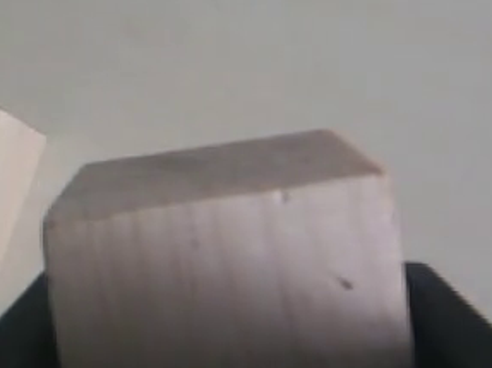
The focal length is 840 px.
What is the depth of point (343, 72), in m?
0.372
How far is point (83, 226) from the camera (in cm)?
9.2
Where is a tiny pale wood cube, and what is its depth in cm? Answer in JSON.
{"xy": [227, 279], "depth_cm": 9.3}
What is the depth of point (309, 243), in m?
0.094
